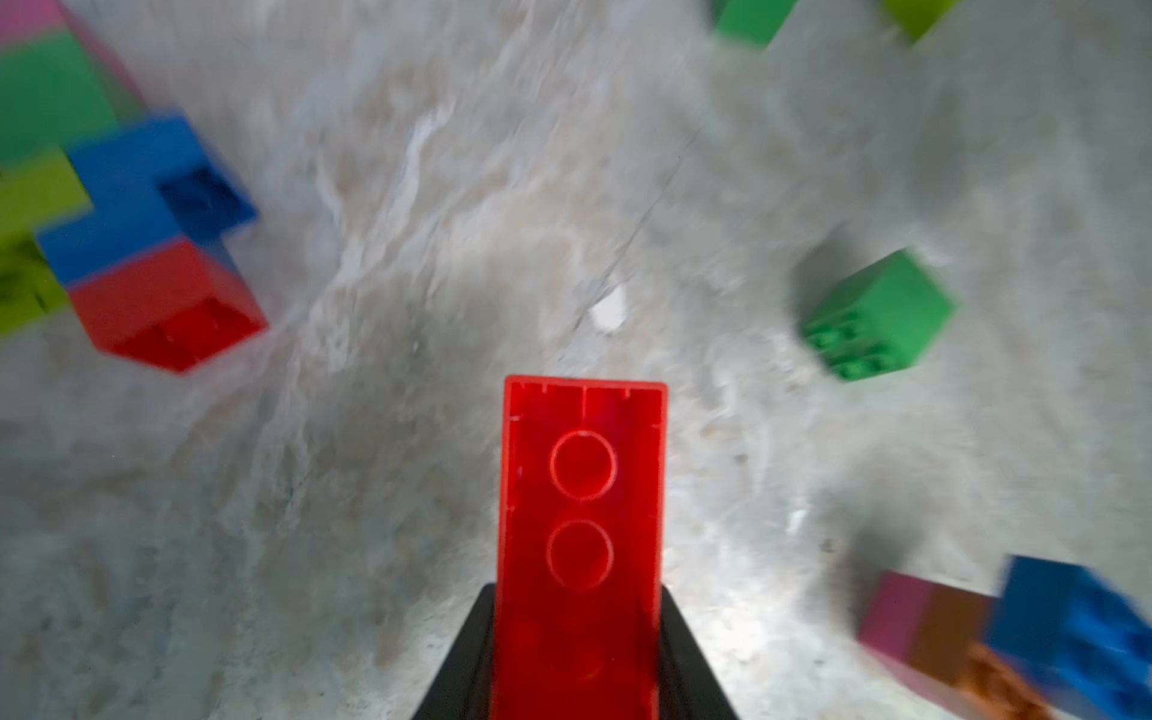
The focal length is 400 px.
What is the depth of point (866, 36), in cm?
23.5
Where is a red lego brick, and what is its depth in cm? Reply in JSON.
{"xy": [582, 476], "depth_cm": 7.9}
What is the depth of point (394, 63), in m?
0.178
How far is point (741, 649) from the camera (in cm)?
15.5
